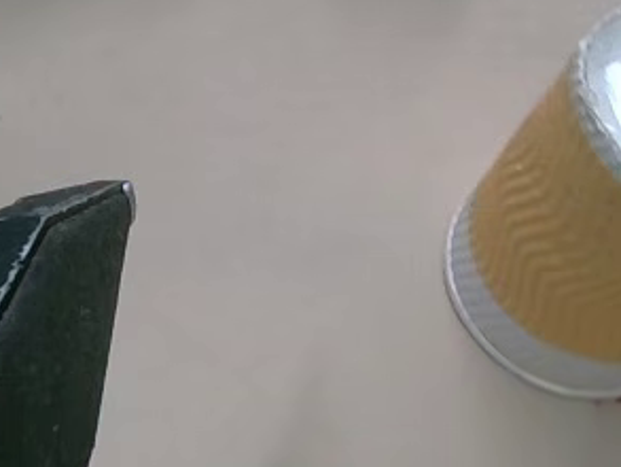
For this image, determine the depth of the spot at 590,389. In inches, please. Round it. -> 9 inches
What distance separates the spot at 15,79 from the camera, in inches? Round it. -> 10 inches
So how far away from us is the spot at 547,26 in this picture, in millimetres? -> 291 millimetres
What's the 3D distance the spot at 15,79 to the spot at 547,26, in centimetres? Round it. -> 18 centimetres
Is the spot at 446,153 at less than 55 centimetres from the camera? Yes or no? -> yes
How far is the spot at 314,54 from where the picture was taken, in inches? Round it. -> 11 inches
